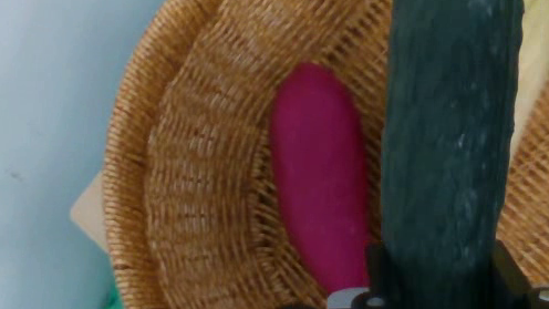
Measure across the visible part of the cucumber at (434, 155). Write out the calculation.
Real size ~ 3.3 cm
Opposite edges: (382, 153), (509, 160)
Apparent size = sqrt((509 - 382)**2 + (160 - 153)**2) = 127 px
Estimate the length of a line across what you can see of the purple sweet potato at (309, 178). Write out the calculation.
Real size ~ 4.5 cm
Opposite edges: (273, 181), (367, 174)
Apparent size = sqrt((367 - 273)**2 + (181 - 174)**2) = 94 px
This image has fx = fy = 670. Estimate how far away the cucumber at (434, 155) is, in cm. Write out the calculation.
Distance = focal length * real size / apparent size = 670 * 3.3 / 127 = 17.4 cm
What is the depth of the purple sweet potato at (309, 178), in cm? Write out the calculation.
Distance = focal length * real size / apparent size = 670 * 4.5 / 94 = 32.1 cm
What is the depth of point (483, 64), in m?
0.160
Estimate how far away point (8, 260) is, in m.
0.487
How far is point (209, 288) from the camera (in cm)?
33.2
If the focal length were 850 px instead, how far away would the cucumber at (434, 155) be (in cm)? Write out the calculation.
Distance = focal length * real size / apparent size = 850 * 3.3 / 127 = 22.1 cm
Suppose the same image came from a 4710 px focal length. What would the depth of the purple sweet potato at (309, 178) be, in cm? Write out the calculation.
Distance = focal length * real size / apparent size = 4710 * 4.5 / 94 = 225.5 cm
